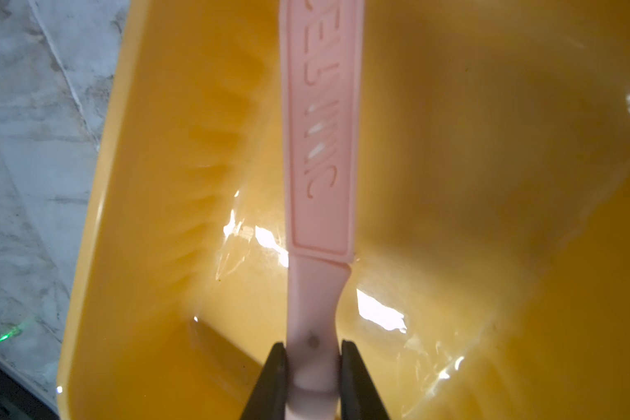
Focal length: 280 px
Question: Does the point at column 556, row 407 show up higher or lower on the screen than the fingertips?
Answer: lower

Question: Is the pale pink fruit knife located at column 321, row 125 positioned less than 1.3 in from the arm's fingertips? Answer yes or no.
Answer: no

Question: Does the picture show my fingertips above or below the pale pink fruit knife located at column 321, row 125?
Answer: below

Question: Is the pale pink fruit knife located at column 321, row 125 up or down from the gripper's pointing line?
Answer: up

